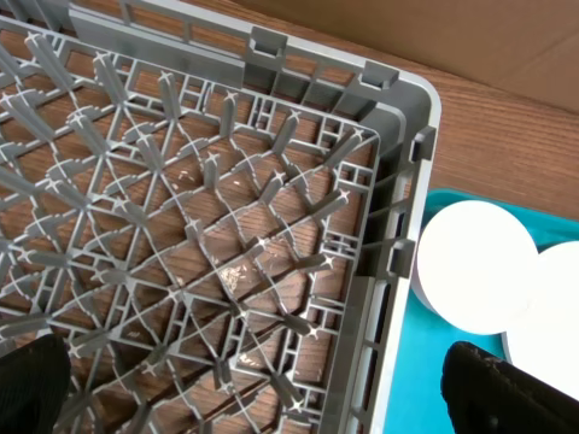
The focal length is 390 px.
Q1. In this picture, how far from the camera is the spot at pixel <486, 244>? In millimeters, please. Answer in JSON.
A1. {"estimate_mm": 377}

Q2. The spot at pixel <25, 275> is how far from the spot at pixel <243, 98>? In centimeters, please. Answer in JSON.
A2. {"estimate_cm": 26.0}

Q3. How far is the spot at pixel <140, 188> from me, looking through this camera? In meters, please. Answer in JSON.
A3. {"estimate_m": 0.360}

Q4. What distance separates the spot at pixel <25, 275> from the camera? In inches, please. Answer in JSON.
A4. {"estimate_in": 12.7}

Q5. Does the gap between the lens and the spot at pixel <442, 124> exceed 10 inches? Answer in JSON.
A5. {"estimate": true}

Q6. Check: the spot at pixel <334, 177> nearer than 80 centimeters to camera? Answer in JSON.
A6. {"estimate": true}

